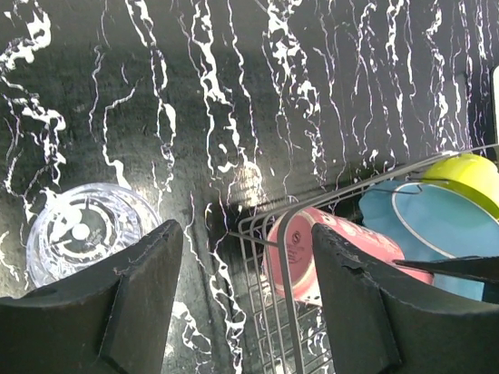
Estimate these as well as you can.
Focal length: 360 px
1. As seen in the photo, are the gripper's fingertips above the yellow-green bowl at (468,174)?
No.
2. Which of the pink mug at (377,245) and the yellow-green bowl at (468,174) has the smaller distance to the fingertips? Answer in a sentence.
The pink mug is the closer one.
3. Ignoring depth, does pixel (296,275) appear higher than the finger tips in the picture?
No.
